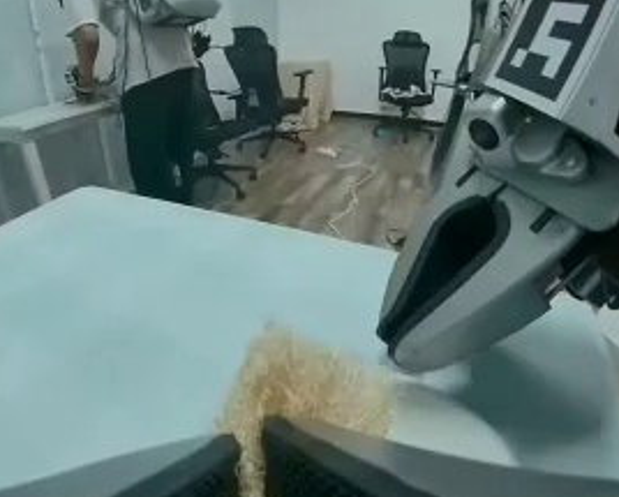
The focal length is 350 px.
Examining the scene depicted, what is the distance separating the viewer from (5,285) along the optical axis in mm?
225

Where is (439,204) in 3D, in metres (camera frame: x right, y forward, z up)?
(0.075, 0.199, 0.025)

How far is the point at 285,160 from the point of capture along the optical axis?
275.5cm

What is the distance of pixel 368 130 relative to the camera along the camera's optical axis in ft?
11.809

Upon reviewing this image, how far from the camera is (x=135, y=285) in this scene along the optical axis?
0.249 metres

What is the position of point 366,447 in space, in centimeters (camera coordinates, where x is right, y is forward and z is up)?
(1.6, 8.7, -5.3)

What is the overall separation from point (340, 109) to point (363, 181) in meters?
1.892

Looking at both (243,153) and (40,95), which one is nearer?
(40,95)

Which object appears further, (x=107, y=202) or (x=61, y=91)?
(x=61, y=91)

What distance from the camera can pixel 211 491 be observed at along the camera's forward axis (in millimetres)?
80

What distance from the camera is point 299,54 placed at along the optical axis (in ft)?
12.329

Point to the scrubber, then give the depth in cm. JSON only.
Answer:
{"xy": [308, 394], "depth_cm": 12.8}

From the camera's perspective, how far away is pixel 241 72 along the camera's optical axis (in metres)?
2.430

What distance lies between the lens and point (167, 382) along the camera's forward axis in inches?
7.02

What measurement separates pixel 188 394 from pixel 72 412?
6.5 centimetres

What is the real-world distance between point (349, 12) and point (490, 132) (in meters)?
4.148

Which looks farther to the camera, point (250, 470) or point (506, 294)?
point (506, 294)

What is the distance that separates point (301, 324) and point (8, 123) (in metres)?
1.553
